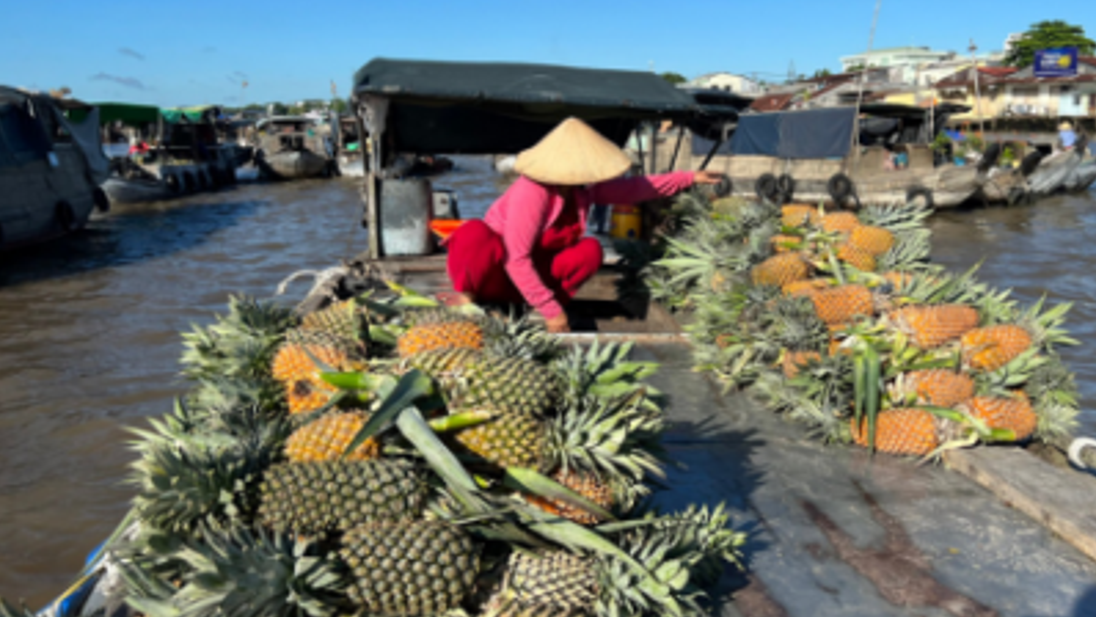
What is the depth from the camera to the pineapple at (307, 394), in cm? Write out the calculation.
Edges: (285, 393), (336, 393)
Actual size across the view ≈ 15.1 cm
Size in the image = 336 - 285 = 51 px
Focal length ≈ 820 px
Depth = focal length * actual size / size in the image = 820 * 15.1 / 51 = 242.8 cm
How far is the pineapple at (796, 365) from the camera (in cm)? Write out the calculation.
Edges: (783, 374), (818, 352)
Actual size across the view ≈ 20.8 cm
Size in the image = sqrt((818 - 783)^2 + (374 - 352)^2) = 41 px
Depth = focal length * actual size / size in the image = 820 * 20.8 / 41 = 416.0 cm
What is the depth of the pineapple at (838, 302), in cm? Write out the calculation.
Edges: (813, 309), (874, 299)
Actual size across the view ≈ 32.1 cm
Size in the image = sqrt((874 - 813)^2 + (309 - 299)^2) = 62 px
Depth = focal length * actual size / size in the image = 820 * 32.1 / 62 = 424.5 cm
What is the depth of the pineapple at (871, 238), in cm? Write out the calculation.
Edges: (850, 231), (892, 246)
Actual size across the view ≈ 27.5 cm
Size in the image = sqrt((892 - 850)^2 + (246 - 231)^2) = 45 px
Depth = focal length * actual size / size in the image = 820 * 27.5 / 45 = 501.1 cm
